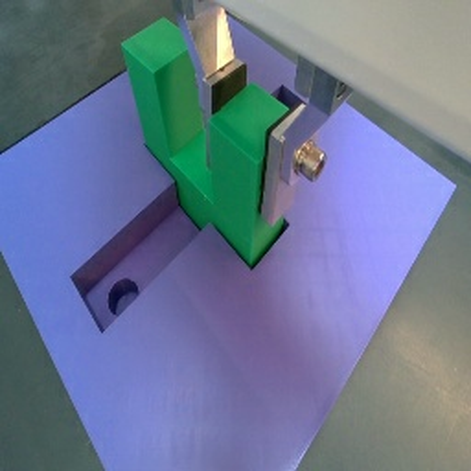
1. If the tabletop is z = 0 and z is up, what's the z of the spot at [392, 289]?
54 mm
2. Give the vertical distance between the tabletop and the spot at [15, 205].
55 mm
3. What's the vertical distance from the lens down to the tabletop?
198 mm
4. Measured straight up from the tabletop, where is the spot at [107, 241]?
54 mm
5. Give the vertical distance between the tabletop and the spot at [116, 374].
54 mm
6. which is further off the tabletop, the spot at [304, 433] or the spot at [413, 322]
The spot at [304, 433]
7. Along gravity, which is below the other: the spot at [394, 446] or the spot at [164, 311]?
The spot at [394, 446]
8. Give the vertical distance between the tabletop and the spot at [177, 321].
54 mm
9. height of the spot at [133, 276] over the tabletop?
34 mm
